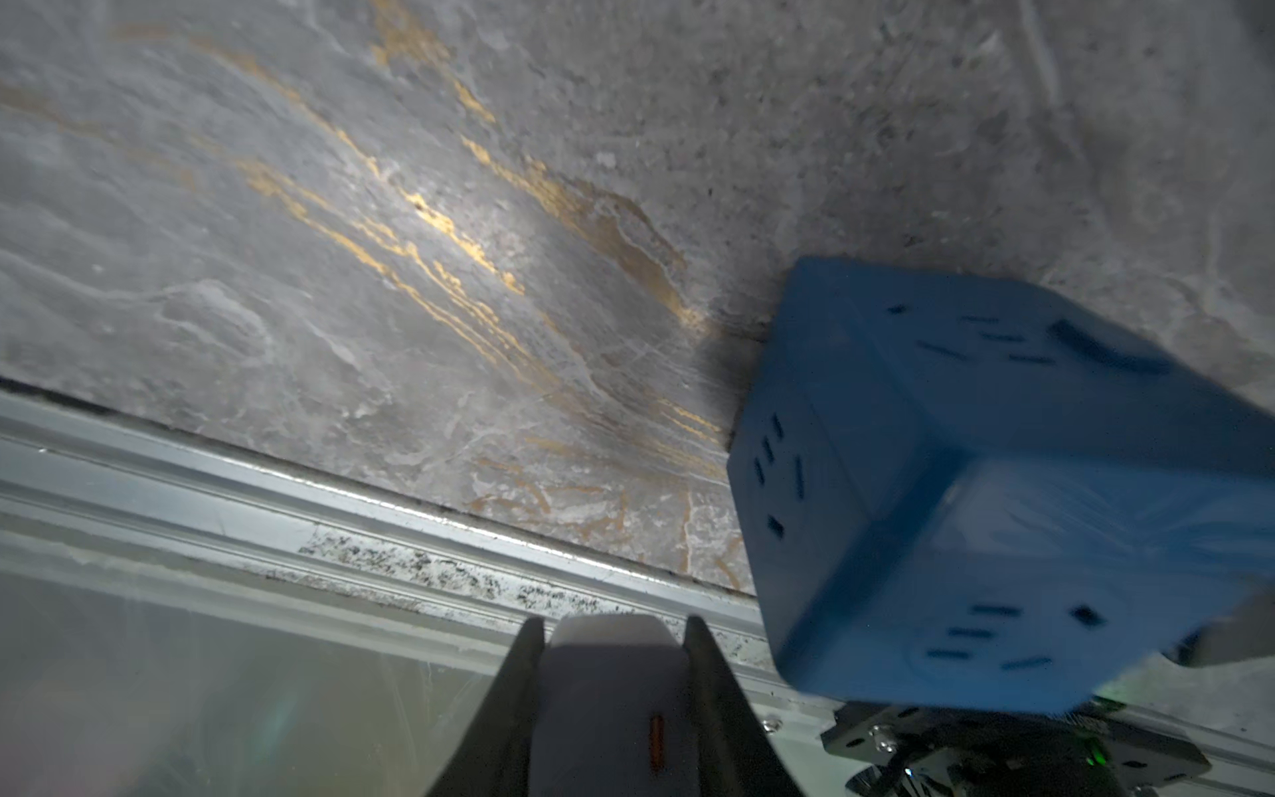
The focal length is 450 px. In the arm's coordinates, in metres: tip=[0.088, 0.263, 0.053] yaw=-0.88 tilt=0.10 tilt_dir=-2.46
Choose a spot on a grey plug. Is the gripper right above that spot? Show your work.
Grey plug: at (610, 690)
Going straight down, the gripper lands at: (623, 646)
Gap right in the picture ~ -0.002 m
Gap up in the picture ~ 0.012 m (as if seen from straight overhead; perspective puts the point's pixel below the landing spot)
Picture right, in the arm's axes = (cos(yaw), sin(yaw)) = (cos(-0.88), sin(-0.88)) = (0.637, -0.771)
Picture up, in the arm's axes = (-sin(yaw), cos(yaw)) = (0.771, 0.637)
Move = gap right * picture right + gap up * picture up = -0.002 * (0.637, -0.771) + 0.012 * (0.771, 0.637) = (0.008, 0.009) m
Goal = tip + move = (0.088, 0.263) + (0.008, 0.009) = (0.096, 0.272) m
Distance to move = sqrt(0.008**2 + 0.009**2) = 0.012 m
Lined up (within 0.02 m)? 0.012 < 0.02, so yes
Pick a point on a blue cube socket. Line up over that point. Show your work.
Blue cube socket: at (999, 483)
Going straight down, the gripper lands at: (623, 646)
Gap right in the picture ~ 0.046 m
Gap up in the picture ~ 0.055 m
Picture right, in the arm's axes = (cos(yaw), sin(yaw)) = (cos(-0.88), sin(-0.88)) = (0.637, -0.771)
Picture up, in the arm's axes = (-sin(yaw), cos(yaw)) = (0.771, 0.637)
Move = gap right * picture right + gap up * picture up = 0.046 * (0.637, -0.771) + 0.055 * (0.771, 0.637) = (0.072, 0.000) m
Goal = tip + move = (0.088, 0.263) + (0.072, 0.000) = (0.160, 0.263) m
Distance to move = sqrt(0.072**2 + 0.000**2) = 0.072 m
Lined up already (within 0.02 m)? 0.072 >= 0.02, so no
